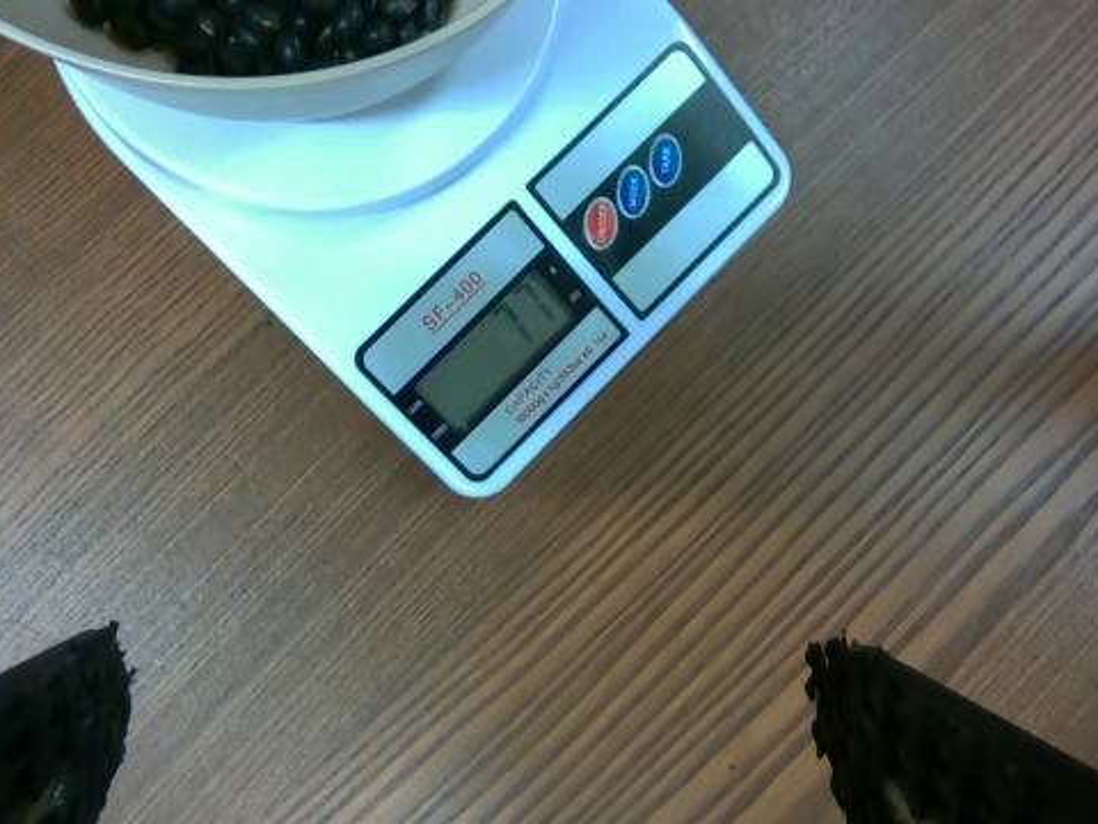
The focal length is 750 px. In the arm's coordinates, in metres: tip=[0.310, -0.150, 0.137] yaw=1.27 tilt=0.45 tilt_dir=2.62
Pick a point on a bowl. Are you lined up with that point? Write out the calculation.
Bowl: pixel (307, 94)
Spot straight below the gripper: (438, 507)
Gap right in the image: about -0.029 m
Gap up in the image: about 0.093 m
Image right, in the arm's axes = (cos(yaw), sin(yaw)) = (cos(1.27), sin(1.27)) = (0.296, 0.955)
Image up, in the arm's axes = (-sin(yaw), cos(yaw)) = (-0.955, 0.296)
Move = gap right * image right + gap up * image up = -0.029 * (0.296, 0.955) + 0.093 * (-0.955, 0.296) = (-0.097, 0.000) m
New position = tip + move = (0.310, -0.150) + (-0.097, 0.000) = (0.213, -0.150) m
Length of the move = sqrt((-0.097)^2 + 0.000^2) = 0.097 m
Lined up (within 0.02 m)? 0.097 >= 0.02, so no
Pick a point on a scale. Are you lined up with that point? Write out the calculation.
Scale: pixel (474, 230)
Spot straight below the gripper: (438, 507)
Gap right in the image: about 0.009 m
Gap up in the image: about 0.086 m
Image right, in the arm's axes = (cos(yaw), sin(yaw)) = (cos(1.27), sin(1.27)) = (0.296, 0.955)
Image up, in the arm's axes = (-sin(yaw), cos(yaw)) = (-0.955, 0.296)
Move = gap right * image right + gap up * image up = 0.009 * (0.296, 0.955) + 0.086 * (-0.955, 0.296) = (-0.079, 0.034) m
New position = tip + move = (0.310, -0.150) + (-0.079, 0.034) = (0.231, -0.116) m
Length of the move = sqrt((-0.079)^2 + 0.034^2) = 0.086 m
Lined up (within 0.02 m)? 0.086 >= 0.02, so no
